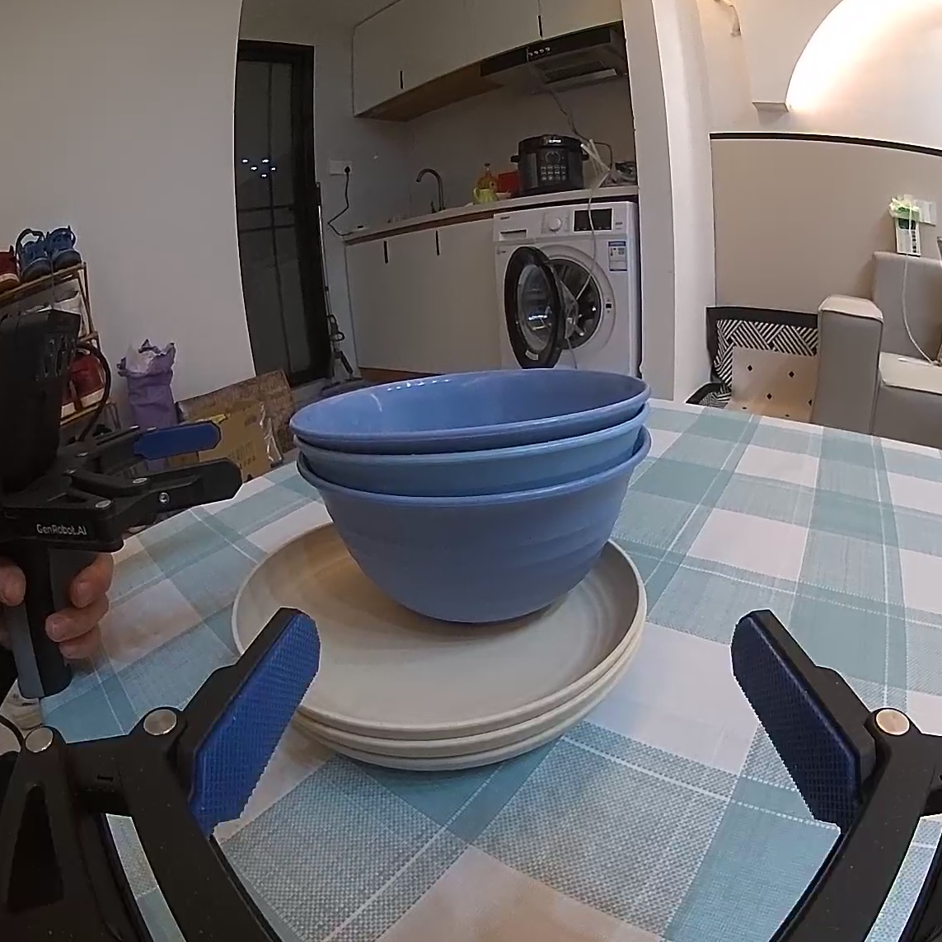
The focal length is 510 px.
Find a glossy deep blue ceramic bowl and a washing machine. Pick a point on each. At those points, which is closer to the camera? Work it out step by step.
Glossy deep blue ceramic bowl: pixel (550, 463), depth ≈ 16.5 cm
Washing machine: pixel (586, 292), depth ≈ 174.4 cm
Compare the depths: 16.5 < 174.4
Closer: glossy deep blue ceramic bowl
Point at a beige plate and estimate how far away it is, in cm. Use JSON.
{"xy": [403, 675], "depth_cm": 20.4}
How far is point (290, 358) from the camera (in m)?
2.53
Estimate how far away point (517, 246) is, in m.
1.83
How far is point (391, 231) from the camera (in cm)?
233.7
